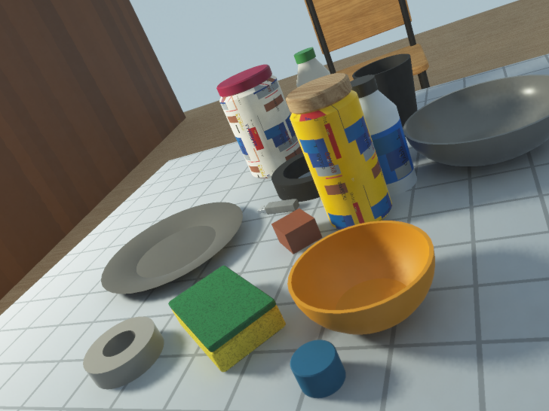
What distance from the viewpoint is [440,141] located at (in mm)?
560

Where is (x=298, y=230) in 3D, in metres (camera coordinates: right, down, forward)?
(0.024, 0.025, 0.480)

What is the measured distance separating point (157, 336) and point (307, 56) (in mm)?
449

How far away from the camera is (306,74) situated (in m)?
0.697

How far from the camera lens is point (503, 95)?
0.558m

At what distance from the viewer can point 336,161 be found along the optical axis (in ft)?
1.441

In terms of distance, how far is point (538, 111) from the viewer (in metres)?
0.522

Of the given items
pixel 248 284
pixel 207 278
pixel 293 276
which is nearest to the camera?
pixel 293 276

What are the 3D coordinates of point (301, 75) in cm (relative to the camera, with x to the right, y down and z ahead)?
(3.9, -18.9, 70.3)

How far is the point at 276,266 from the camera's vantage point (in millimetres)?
478

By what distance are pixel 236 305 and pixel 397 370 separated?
139 mm

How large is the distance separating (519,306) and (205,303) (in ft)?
0.787

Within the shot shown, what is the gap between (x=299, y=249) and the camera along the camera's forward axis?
486 millimetres

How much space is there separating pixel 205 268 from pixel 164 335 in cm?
10.3

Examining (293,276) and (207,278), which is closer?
(293,276)

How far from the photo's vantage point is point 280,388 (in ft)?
1.093

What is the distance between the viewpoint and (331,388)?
1.015ft

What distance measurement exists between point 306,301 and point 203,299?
10.1 cm

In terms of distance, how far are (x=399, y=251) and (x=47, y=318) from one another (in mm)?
426

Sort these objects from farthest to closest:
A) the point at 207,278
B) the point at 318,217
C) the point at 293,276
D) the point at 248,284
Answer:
the point at 318,217, the point at 207,278, the point at 248,284, the point at 293,276

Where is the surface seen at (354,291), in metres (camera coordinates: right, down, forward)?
(0.065, 0.070, 0.389)
